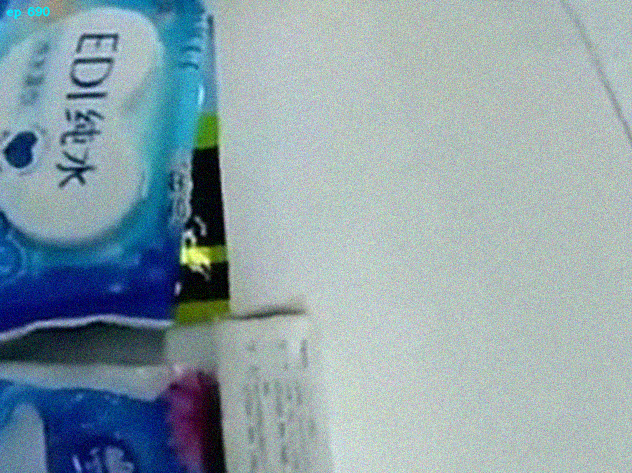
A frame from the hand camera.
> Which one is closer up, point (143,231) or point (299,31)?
Point (143,231)
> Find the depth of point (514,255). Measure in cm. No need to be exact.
22 centimetres
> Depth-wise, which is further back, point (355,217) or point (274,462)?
Point (355,217)
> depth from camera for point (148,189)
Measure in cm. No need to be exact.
17 centimetres
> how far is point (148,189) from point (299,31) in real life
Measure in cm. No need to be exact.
13 centimetres
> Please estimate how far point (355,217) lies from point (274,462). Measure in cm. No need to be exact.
12 centimetres
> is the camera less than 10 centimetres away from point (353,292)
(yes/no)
No
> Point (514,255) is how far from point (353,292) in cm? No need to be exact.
8 centimetres
